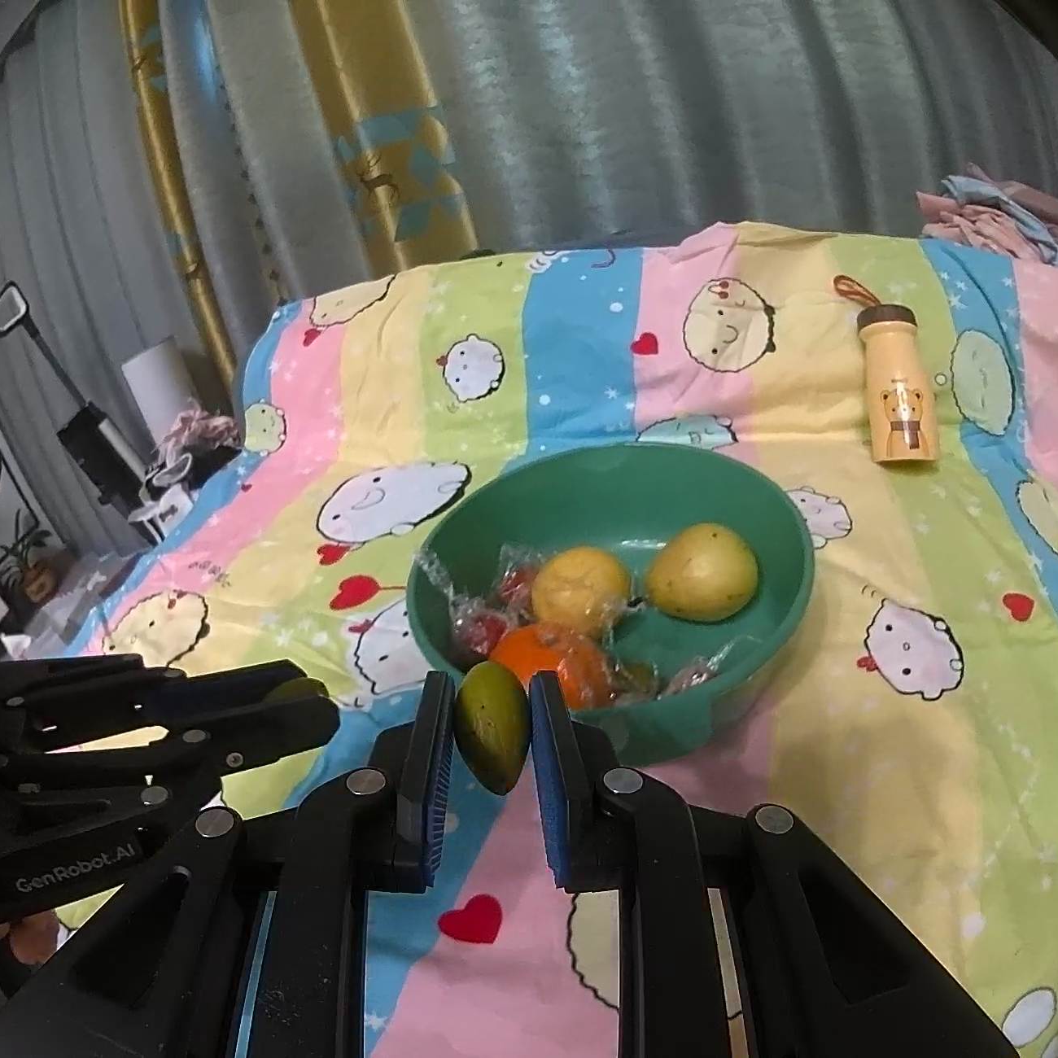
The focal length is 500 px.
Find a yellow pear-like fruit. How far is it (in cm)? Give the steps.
Pixel: (581, 589)
Endpoints: (537, 574), (627, 602)
Size in the image = √((627 − 537)² + (602 − 574)²) = 94 px
Actual size ≈ 5.3 cm
Distance = focal length × actual size / size in the image = 500 × 5.3 / 94 = 28.2 cm
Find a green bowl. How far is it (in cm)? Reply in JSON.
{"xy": [617, 497], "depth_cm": 32.8}
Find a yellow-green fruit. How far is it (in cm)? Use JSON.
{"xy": [703, 574], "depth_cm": 25.3}
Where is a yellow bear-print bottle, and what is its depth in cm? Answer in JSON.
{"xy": [898, 391], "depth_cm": 30.0}
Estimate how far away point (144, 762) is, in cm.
9.6
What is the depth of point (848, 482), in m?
0.336
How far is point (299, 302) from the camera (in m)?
0.657
